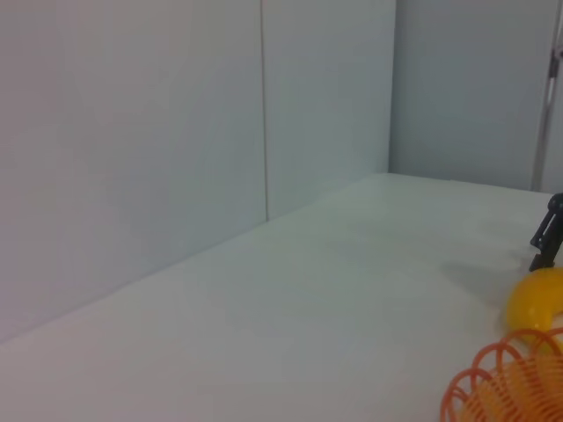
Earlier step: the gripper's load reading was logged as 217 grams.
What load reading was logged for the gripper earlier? The logged load reading was 217 grams.
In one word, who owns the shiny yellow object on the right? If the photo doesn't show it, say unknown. Unknown
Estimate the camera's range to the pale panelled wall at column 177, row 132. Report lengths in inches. Somewhere near 21.5 in.
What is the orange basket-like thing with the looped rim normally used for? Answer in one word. Storage
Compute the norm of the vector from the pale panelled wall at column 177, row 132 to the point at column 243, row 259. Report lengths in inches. Just about 6.1 in.
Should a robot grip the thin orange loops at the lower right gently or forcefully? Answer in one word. Gently
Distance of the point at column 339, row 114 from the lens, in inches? Approximately 31.6 in.
